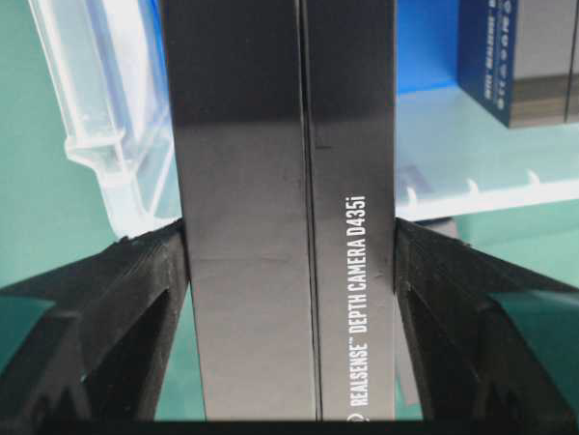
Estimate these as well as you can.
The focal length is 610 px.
Is pixel column 554, row 247 at less than 34 cm from the camera?
[A] No [B] Yes

[A] No

Is pixel column 361, row 224 at less than 7 cm from the camera?
[A] No [B] Yes

[A] No

Is pixel column 565, row 182 at less than 80 cm from the camera?
[A] Yes [B] No

[A] Yes

